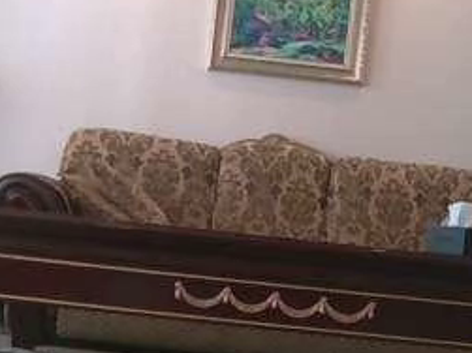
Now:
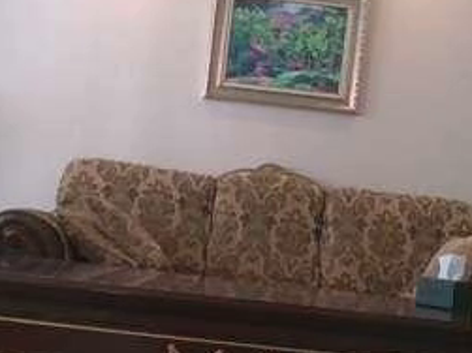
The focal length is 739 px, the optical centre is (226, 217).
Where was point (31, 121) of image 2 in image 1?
[34, 92]
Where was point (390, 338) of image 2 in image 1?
[401, 275]
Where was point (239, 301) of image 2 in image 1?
[248, 236]
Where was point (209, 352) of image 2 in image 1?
[218, 289]
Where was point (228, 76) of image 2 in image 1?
[232, 46]
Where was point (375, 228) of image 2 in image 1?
[381, 196]
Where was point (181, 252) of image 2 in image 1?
[185, 220]
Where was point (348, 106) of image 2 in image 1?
[354, 76]
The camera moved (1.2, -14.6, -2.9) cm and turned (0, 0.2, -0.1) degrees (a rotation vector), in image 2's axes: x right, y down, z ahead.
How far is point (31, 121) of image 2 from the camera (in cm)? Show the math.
Same point in image 1: (34, 92)
Lens distortion: small
With the camera's turn undone = (34, 92) rotated by (0, -0.2, 0.1) degrees = (31, 92)
Shift in y = 92 - 121 = -29 px
Pixels from centre = 92 - 217 = -125 px
Depth = (focal length * move down - pixels from centre * move ahead) / shift = (739 * (-14.6) - (-125) * (-2.9)) / (-29) = (-10789.4 - 362.5) / (-29) = -11151.9 / (-29) = 384.5 cm
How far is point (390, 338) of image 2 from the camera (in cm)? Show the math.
Same point in image 1: (401, 275)
Lens distortion: small
With the camera's turn undone = (401, 275) rotated by (0, -0.2, 0.1) degrees = (398, 275)
Shift in y = 275 - 338 = -63 px
Pixels from centre = 275 - 217 = 58 px
Depth = (focal length * move down - pixels from centre * move ahead) / shift = (739 * (-14.6) - 58 * (-2.9)) / (-63) = (-10789.4 - (-168.2)) / (-63) = -10621.2 / (-63) = 168.6 cm
